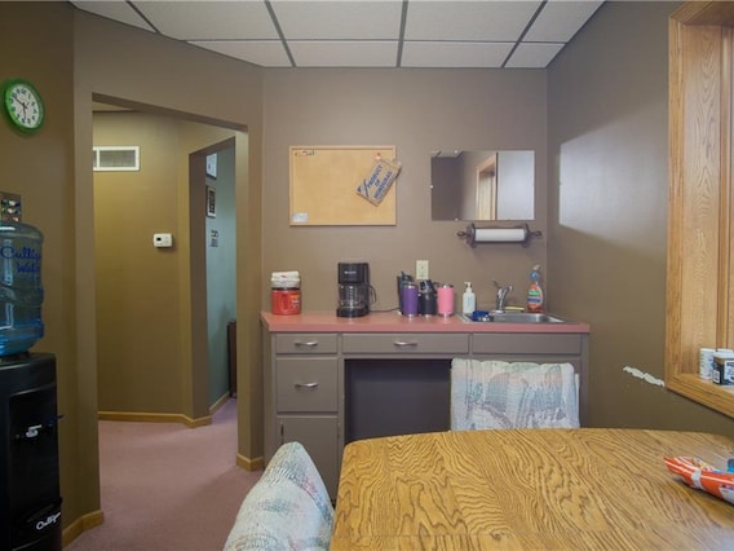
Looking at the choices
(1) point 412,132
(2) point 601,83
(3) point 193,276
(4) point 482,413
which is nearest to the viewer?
(4) point 482,413

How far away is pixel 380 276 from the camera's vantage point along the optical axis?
2.75 metres

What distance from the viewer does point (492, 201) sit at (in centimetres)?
271

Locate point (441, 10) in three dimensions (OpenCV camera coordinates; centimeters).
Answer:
(36, -127, 204)

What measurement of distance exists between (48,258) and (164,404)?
1890 millimetres

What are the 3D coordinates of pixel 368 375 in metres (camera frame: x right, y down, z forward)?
(0.01, 0.64, 2.73)

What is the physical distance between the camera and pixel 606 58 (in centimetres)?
192

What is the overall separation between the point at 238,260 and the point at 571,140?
2.09m

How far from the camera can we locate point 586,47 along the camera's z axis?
2.12 meters

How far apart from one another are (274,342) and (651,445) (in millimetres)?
1687

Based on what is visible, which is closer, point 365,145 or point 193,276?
point 365,145

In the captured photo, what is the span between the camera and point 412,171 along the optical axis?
8.92ft

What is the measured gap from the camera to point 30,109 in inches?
73.3

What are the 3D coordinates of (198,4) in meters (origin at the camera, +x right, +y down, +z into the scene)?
(-0.80, -1.28, 2.04)

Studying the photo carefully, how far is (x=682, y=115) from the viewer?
1451 millimetres

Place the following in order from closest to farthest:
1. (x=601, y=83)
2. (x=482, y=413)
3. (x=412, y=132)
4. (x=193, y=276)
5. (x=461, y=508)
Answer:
1. (x=461, y=508)
2. (x=482, y=413)
3. (x=601, y=83)
4. (x=412, y=132)
5. (x=193, y=276)

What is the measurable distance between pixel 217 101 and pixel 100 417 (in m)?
2.70

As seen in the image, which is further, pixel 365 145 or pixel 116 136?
pixel 116 136

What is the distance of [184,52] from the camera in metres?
2.43

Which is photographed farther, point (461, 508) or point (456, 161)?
point (456, 161)

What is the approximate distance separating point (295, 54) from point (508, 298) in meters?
1.97

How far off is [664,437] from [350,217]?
2001mm

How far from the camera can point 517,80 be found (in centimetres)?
267
